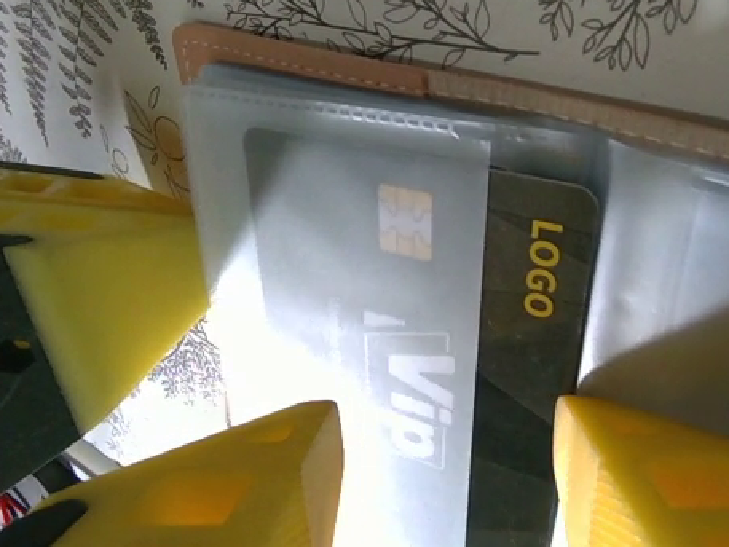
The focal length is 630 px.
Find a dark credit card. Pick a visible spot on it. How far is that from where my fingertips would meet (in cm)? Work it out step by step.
Where the fingertips would meet: pixel (449, 429), depth ≈ 9.3 cm
Dark credit card: pixel (541, 220), depth ≈ 8.4 cm
Forward = object depth − fingertip depth = 8.4 − 9.3 = -0.9 cm
Right of the fingertips ≈ 1.2 cm
Down from the fingertips ≈ -3.2 cm
Total distance = √(forward² + right² + down²) = √((-0.9)² + 1.2² + (-3.2)²) = 3.5 cm
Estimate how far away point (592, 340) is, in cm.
8.7
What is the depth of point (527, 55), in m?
0.08
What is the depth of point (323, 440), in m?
0.08
